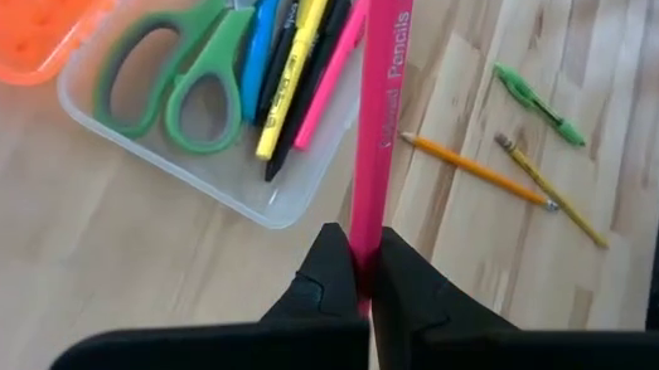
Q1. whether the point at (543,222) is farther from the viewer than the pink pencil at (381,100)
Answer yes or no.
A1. Yes.

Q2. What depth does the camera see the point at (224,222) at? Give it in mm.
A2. 239 millimetres.

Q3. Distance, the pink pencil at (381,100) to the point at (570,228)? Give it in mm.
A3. 394 millimetres.

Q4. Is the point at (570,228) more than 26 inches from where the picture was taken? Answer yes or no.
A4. No.

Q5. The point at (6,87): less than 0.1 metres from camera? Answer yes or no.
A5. No.

